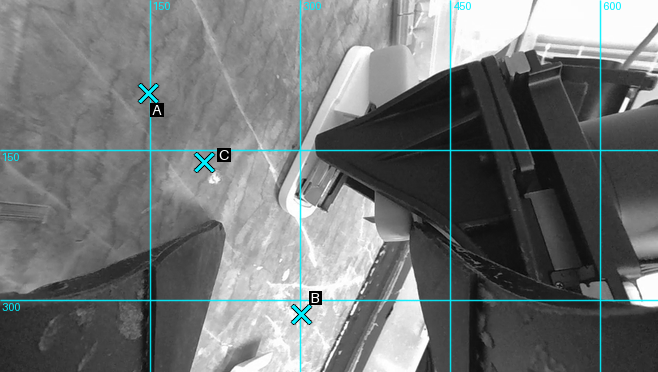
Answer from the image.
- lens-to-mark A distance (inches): 4
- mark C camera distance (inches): 6
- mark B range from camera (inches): 10
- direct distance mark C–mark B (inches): 6
